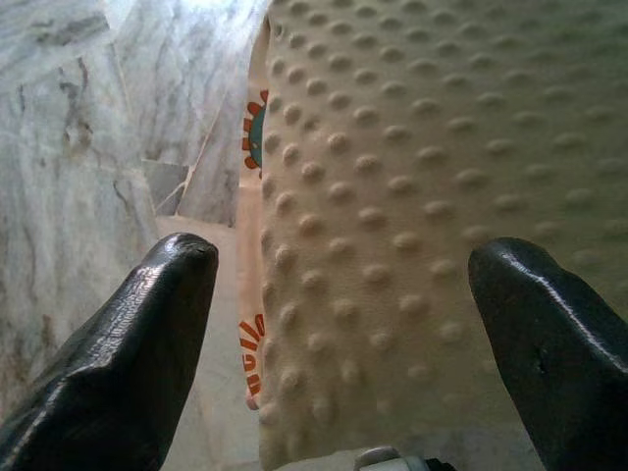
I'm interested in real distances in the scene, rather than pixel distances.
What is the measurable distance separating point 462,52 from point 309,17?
93 mm

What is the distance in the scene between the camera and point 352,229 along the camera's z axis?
170 mm

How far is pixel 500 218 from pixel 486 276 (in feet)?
0.245

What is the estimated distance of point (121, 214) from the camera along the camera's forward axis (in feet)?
2.318

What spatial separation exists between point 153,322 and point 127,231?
697 mm

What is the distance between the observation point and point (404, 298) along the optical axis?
155 mm

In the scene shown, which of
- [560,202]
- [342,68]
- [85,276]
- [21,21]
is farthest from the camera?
[21,21]

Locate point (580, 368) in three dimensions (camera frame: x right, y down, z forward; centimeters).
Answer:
(4.0, 2.0, 6.1)

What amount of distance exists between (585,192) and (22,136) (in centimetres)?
97.5

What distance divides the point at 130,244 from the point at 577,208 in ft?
2.212

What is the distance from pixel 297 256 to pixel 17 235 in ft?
2.528

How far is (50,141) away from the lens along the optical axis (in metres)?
0.790

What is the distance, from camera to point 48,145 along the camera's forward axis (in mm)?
787

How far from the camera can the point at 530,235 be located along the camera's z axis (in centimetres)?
15.5

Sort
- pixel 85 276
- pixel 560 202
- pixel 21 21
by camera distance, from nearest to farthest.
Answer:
1. pixel 560 202
2. pixel 85 276
3. pixel 21 21

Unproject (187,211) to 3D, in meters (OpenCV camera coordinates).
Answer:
(-0.223, -0.046, 0.686)

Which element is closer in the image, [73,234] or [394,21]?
[394,21]

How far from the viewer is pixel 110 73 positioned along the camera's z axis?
82.7 cm

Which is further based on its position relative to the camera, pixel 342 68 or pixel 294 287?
pixel 342 68

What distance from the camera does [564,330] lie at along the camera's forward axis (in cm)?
6.5

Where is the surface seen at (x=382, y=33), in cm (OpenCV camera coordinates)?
(3.4, -11.0, 21.3)

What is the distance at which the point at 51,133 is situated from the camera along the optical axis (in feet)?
2.614
